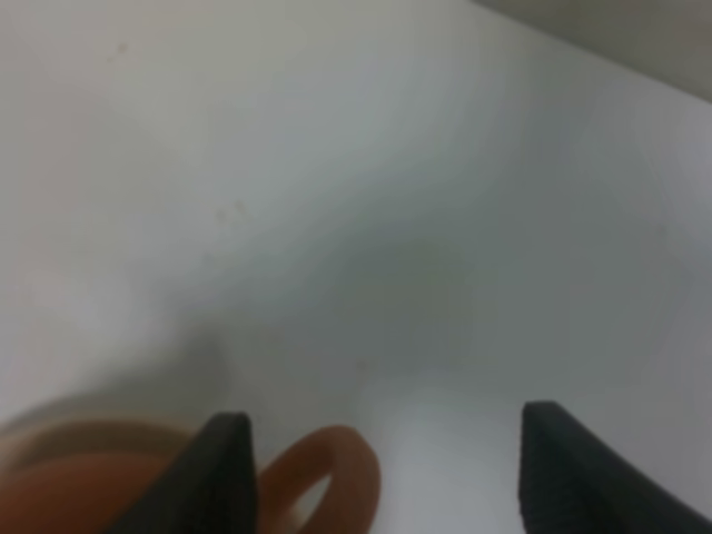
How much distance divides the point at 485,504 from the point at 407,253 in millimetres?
75

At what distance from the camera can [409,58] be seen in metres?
0.198

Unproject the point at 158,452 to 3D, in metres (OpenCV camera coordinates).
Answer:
(-0.051, 0.047, 0.175)

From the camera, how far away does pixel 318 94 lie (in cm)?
19.2

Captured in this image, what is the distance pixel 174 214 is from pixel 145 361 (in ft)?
0.128

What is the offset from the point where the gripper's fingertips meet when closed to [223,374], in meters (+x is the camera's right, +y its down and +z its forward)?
(-0.038, -0.002, 0.059)

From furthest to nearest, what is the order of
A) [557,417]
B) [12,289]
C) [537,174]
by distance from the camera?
1. [537,174]
2. [12,289]
3. [557,417]

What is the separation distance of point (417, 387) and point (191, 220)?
7.8cm

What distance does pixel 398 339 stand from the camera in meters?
0.191

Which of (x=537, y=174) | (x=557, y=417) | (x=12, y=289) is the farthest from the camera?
(x=537, y=174)

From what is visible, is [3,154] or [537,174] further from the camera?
[537,174]

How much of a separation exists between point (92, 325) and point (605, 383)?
0.146m

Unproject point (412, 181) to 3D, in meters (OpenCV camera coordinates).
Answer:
(0.015, -0.025, 0.196)

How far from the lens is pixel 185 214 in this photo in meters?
0.181

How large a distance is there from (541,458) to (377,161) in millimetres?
110

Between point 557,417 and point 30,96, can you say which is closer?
point 557,417

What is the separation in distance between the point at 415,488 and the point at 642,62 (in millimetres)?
160

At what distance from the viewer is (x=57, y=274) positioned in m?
0.174

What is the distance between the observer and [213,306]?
0.181 m

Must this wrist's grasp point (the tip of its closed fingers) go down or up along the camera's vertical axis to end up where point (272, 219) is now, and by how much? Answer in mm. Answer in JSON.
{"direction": "up", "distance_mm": 43}

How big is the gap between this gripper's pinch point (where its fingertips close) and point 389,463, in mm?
73

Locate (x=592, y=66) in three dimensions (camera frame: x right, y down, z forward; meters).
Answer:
(0.072, -0.062, 0.210)

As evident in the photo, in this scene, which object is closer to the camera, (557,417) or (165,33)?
(557,417)

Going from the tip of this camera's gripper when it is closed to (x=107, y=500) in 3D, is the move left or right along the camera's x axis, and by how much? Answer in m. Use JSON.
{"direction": "left", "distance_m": 0.060}

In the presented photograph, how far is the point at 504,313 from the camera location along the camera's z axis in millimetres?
199

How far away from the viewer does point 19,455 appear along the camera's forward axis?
6.61 inches

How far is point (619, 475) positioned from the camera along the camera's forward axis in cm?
9.0
